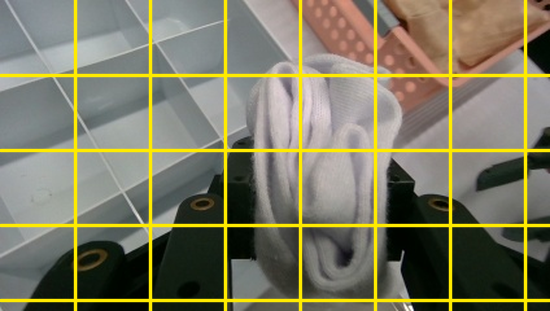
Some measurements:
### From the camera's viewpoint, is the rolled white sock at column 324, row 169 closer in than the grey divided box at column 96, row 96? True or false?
True.

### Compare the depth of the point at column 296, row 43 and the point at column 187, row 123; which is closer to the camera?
point at column 187, row 123

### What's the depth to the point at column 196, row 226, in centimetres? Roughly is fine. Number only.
7

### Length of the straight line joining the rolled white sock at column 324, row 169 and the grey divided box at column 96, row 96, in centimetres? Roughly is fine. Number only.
18

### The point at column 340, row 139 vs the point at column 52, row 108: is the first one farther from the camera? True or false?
False.

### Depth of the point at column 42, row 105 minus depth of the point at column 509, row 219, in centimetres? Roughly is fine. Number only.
-13

